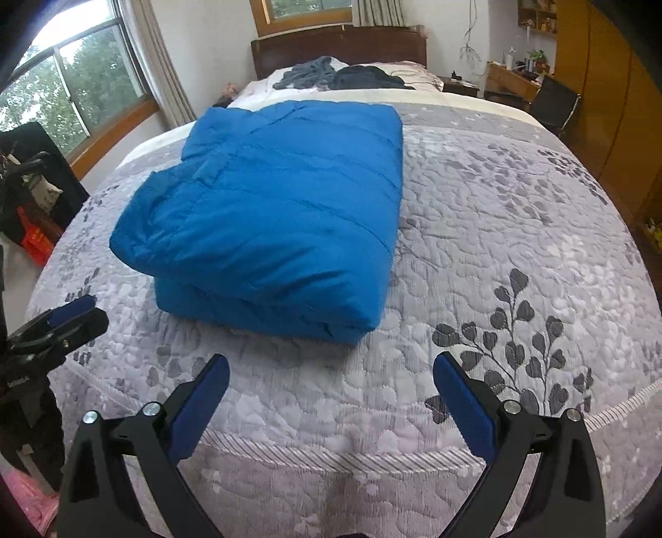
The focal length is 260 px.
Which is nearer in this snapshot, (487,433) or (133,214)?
(487,433)

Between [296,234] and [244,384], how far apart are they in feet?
0.425

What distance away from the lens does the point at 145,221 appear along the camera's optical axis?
5.25 inches

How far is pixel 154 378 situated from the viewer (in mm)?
193

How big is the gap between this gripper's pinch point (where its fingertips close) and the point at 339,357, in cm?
6.5

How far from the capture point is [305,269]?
0.138 m

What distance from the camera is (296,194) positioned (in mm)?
151

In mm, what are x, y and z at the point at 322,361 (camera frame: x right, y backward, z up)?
(-7, -190, -61)

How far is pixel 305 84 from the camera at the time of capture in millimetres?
1557

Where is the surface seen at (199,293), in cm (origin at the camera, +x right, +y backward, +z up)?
(-10.2, -17.9, -0.9)

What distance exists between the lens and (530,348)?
16.5cm

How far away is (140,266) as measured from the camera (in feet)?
0.445

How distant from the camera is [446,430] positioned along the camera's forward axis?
14.9 centimetres

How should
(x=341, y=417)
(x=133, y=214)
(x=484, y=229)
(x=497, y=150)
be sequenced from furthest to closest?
(x=497, y=150)
(x=484, y=229)
(x=341, y=417)
(x=133, y=214)

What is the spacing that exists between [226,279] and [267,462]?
13.9 cm

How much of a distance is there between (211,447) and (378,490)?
0.135 meters

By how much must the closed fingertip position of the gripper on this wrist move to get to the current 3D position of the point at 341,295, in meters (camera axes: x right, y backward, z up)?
(0.004, -0.011, 0.029)

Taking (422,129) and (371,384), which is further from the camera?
(422,129)

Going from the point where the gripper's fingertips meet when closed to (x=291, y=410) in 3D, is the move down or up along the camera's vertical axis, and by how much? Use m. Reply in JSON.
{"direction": "down", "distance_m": 0.060}

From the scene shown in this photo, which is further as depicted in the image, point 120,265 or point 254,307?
point 120,265

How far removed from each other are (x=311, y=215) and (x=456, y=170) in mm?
261

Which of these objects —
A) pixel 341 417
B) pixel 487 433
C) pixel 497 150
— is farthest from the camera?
pixel 497 150

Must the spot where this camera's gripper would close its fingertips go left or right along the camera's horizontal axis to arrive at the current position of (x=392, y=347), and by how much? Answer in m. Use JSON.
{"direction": "right", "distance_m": 0.047}

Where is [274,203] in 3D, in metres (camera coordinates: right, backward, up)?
(-0.034, -0.146, 0.047)

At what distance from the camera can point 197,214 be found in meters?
0.137

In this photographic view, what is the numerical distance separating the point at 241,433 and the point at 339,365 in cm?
9.7

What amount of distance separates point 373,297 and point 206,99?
120.39 inches
